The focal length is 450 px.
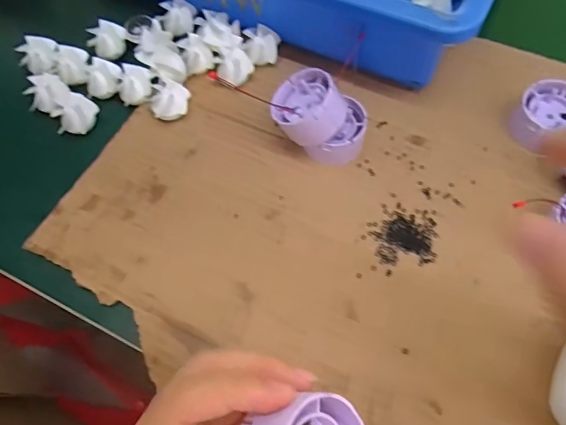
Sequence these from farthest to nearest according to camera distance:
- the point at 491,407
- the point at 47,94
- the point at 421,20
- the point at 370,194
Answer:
1. the point at 47,94
2. the point at 370,194
3. the point at 421,20
4. the point at 491,407

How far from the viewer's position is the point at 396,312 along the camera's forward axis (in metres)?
0.280

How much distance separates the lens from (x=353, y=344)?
10.79 inches

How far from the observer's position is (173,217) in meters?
0.319

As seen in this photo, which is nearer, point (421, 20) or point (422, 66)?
point (421, 20)

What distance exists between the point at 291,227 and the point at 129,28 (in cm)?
22.6

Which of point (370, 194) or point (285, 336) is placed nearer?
point (285, 336)

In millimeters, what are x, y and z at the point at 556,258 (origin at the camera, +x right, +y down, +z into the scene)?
(71, 12, 117)

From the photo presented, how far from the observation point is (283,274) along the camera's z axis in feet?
0.972

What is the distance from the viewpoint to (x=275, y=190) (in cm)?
32.5

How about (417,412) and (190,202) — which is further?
(190,202)

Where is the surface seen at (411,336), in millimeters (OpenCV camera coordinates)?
(78, 76, 273)

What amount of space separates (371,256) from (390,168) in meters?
0.070

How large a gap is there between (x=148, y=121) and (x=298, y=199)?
13.9 cm

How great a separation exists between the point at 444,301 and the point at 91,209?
24.8 centimetres

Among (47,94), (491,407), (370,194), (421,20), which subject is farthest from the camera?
(47,94)

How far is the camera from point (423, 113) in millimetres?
346

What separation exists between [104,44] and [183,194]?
0.528ft

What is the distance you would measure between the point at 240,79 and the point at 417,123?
0.143 metres

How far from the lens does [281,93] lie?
31.5 centimetres

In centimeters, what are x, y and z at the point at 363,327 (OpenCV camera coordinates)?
(5.0, 7.1, 27.8)

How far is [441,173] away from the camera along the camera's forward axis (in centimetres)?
32.2

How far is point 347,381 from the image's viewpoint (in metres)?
0.264
